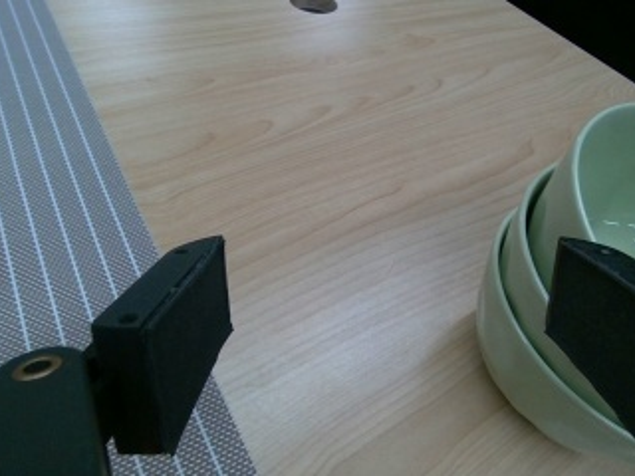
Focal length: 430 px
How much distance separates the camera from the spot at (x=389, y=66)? 37.8 centimetres
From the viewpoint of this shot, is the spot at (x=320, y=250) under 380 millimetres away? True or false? True
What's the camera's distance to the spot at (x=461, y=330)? 22.1 centimetres
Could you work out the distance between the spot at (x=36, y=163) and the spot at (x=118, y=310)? 24.2 centimetres
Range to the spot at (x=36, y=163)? 26.1 centimetres
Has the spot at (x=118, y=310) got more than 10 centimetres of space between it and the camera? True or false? False
